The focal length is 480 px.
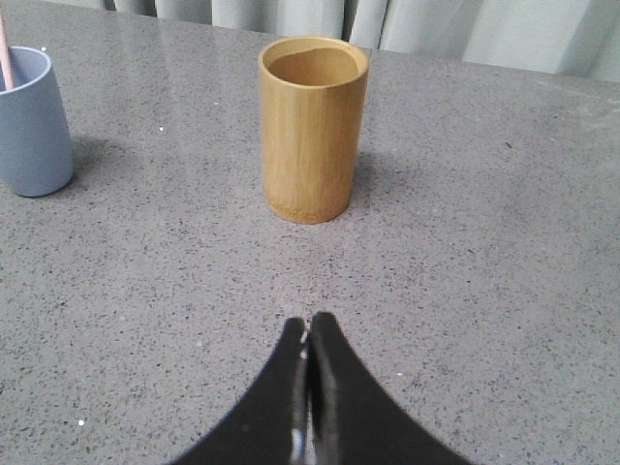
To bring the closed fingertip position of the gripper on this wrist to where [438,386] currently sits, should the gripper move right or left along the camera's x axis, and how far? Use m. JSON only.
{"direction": "right", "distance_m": 0.081}

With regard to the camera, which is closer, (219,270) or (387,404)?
(387,404)

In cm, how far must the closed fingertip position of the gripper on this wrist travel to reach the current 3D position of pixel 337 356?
2.5

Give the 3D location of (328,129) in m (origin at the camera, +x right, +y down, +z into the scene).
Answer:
(0.016, -0.066, 0.341)

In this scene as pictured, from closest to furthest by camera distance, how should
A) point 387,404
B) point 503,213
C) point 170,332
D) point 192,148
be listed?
point 387,404 → point 170,332 → point 503,213 → point 192,148

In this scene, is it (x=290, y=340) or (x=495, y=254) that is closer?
(x=290, y=340)

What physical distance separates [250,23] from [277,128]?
415 mm

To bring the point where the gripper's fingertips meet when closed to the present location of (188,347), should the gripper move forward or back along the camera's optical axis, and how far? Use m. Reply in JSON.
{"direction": "forward", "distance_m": 0.200}

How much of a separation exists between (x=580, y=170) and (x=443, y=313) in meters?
0.251

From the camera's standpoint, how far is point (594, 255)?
0.398 m

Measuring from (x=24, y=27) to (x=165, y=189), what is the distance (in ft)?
1.329

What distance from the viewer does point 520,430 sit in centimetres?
28.9

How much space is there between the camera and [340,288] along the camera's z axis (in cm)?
35.9

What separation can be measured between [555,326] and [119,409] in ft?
0.975

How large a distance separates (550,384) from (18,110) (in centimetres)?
41.2

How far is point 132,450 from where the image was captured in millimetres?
269

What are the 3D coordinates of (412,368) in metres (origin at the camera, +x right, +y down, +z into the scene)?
(0.069, 0.097, 0.314)

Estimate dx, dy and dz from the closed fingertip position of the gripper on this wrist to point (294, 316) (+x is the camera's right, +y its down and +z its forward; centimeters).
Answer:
(-1.2, 3.6, 22.2)

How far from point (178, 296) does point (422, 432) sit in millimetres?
298

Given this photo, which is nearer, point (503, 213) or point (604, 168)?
point (503, 213)

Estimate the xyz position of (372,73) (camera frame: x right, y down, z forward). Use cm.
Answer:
(8.3, -18.8, 60.7)

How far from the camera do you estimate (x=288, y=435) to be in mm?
68

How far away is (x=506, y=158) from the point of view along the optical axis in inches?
19.35

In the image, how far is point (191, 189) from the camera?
1.410 ft

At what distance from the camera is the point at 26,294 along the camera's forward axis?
34.0cm

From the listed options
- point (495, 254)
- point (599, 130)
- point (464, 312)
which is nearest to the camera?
point (464, 312)

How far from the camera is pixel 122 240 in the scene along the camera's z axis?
382 mm
